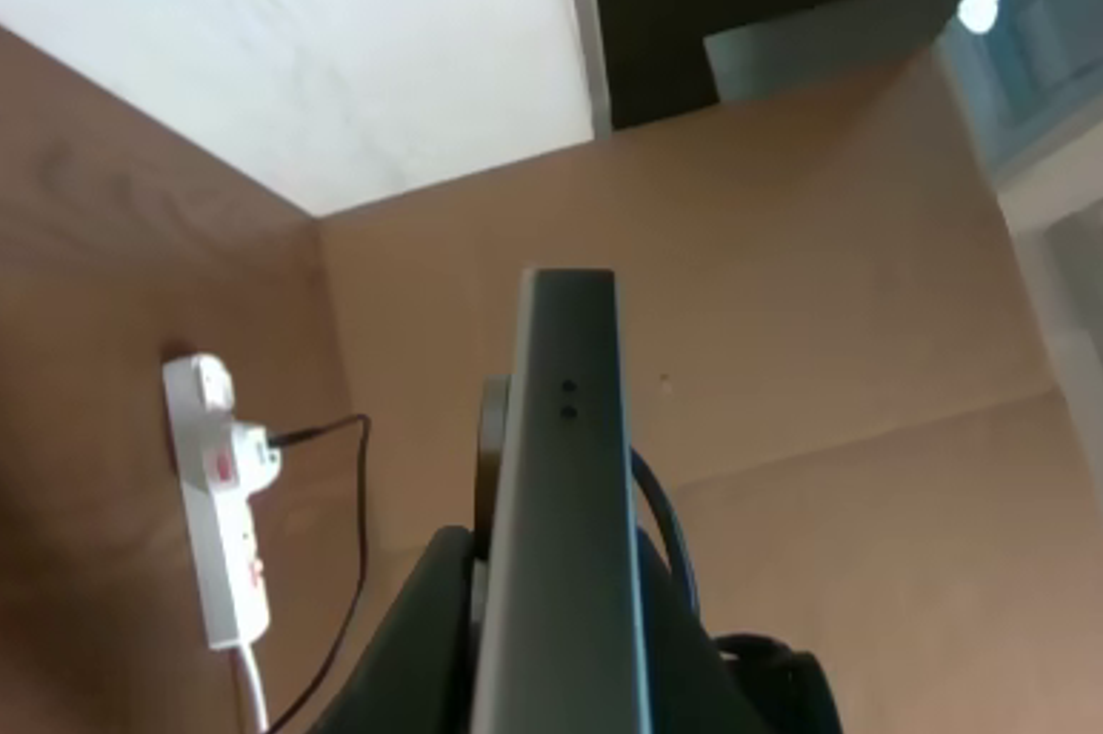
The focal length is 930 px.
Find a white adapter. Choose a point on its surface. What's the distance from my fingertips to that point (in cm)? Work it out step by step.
Where the fingertips would meet: at (537, 577), depth: about 9.5 cm
White adapter: at (227, 458), depth: about 64.3 cm
Ahead = object depth - fingertip depth = 64.3 - 9.5 = 54.8 cm
Right of the fingertips: about -22.1 cm
Down from the fingertips: about 11.1 cm
Total distance = sqrt(ahead^2 + right^2 + down^2) = sqrt(54.8^2 + (-22.1)^2 + 11.1^2) = 60.1 cm
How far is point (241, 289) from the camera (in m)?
0.86
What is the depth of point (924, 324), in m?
1.01
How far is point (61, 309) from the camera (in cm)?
57.4
